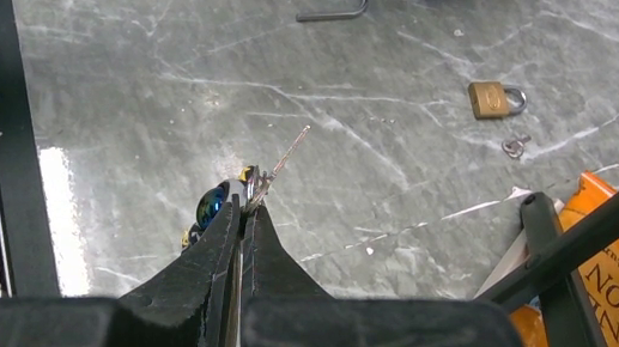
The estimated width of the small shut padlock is 3.9 cm.
